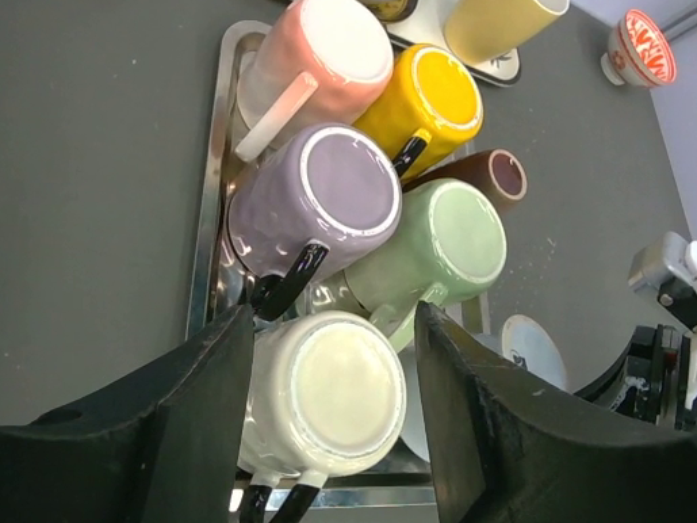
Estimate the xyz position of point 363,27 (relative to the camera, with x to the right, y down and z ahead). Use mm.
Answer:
(10, -158, 353)

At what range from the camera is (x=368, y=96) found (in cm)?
35.1

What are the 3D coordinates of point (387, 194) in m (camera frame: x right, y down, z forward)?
(0.024, -0.041, 0.325)

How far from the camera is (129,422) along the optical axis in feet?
0.226

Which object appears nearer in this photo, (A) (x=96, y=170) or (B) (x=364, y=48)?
(A) (x=96, y=170)

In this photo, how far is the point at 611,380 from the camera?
12.46 inches

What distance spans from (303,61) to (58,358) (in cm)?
22.3

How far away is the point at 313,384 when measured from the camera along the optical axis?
261 mm

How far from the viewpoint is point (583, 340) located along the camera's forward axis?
0.542 metres

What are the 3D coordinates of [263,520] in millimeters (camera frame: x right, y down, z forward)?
(-47, 143, 292)

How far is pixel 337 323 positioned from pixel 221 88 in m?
0.203

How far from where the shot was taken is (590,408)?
0.079m

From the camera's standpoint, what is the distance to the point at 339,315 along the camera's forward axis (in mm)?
282

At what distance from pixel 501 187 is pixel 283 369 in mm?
225

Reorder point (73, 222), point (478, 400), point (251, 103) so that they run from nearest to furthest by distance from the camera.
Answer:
1. point (478, 400)
2. point (73, 222)
3. point (251, 103)

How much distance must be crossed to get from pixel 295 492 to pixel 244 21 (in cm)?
34.7

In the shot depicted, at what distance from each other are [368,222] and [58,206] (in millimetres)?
180

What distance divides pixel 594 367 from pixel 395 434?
34.1 centimetres

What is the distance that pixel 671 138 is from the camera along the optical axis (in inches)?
33.44

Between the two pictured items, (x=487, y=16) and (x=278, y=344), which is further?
(x=487, y=16)

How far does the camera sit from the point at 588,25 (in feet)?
2.550

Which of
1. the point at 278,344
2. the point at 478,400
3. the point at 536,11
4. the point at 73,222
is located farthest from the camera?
the point at 536,11

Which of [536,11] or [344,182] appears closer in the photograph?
[344,182]
